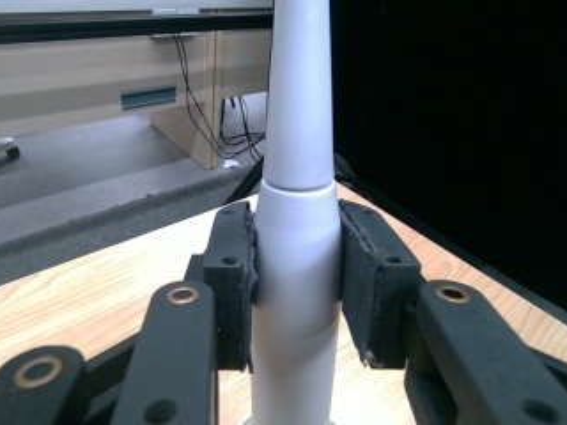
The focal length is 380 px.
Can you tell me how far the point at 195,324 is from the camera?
0.062m

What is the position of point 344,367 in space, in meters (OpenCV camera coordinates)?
(0.054, 0.139, 0.350)

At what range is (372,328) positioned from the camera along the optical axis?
0.261 feet

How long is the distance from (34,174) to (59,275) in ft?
4.470

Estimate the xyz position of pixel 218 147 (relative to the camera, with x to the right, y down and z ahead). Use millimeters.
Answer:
(-288, -286, 1678)

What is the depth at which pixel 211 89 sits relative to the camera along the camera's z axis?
4.908ft

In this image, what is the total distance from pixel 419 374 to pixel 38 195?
1.612 m

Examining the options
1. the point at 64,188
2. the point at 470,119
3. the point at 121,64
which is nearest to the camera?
the point at 470,119

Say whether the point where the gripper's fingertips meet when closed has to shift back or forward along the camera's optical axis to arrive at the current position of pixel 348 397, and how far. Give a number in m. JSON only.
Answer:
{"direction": "forward", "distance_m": 0.214}

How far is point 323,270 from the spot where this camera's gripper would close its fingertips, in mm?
23

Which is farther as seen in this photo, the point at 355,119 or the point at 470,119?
the point at 355,119

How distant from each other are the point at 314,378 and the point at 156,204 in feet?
4.707

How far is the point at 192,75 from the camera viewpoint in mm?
1406

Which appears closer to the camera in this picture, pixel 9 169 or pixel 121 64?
pixel 121 64

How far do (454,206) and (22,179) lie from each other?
60.06 inches

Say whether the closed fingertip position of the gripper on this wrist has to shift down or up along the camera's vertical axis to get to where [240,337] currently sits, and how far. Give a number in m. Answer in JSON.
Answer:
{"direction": "down", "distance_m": 0.019}

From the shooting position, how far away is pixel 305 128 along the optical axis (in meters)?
0.085

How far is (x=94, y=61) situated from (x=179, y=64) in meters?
0.299

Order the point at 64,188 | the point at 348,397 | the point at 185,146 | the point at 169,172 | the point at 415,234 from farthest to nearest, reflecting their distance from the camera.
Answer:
the point at 185,146 → the point at 169,172 → the point at 64,188 → the point at 415,234 → the point at 348,397

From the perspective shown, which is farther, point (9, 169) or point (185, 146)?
point (185, 146)

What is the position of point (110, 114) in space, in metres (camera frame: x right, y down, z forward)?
(-0.601, -0.342, 1.285)

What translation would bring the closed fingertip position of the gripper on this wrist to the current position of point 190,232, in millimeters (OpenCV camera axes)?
(-117, 19, 356)

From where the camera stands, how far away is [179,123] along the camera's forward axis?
1741mm

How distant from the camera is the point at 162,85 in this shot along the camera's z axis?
1353 millimetres

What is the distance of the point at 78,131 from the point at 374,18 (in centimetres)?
152.2

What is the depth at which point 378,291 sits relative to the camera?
3.04 inches

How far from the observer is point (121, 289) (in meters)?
0.380
